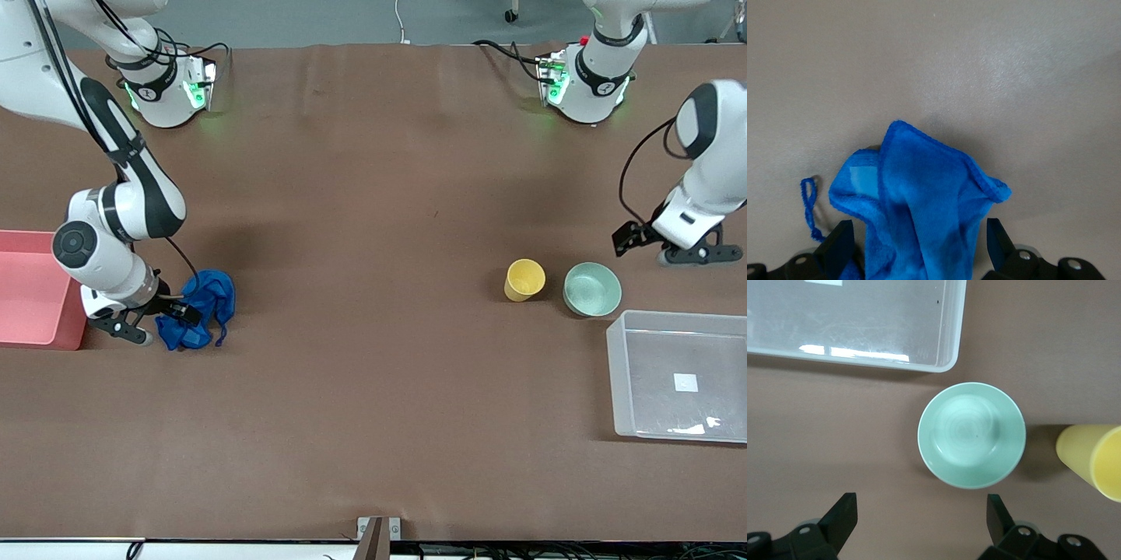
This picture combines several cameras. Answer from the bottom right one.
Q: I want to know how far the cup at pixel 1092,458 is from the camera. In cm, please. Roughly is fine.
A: 22
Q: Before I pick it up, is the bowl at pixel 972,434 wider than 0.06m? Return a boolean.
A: True
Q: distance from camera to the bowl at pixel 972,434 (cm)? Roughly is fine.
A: 30
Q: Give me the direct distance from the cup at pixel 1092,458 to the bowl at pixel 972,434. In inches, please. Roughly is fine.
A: 5
